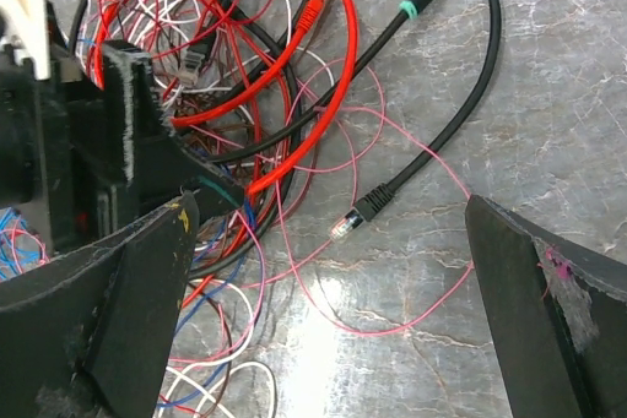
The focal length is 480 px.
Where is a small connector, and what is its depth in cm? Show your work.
Location: (379, 196)
Edges: (334, 239), (386, 187)
Size in pixels = sqrt((386 - 334)^2 + (239 - 187)^2) = 74 px
Real size ≈ 4.4 cm
Depth = focal length * real size / size in pixels = 480 * 4.4 / 74 = 28.5 cm
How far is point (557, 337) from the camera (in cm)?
9.0
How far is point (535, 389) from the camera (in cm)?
10.1
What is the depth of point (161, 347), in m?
0.120
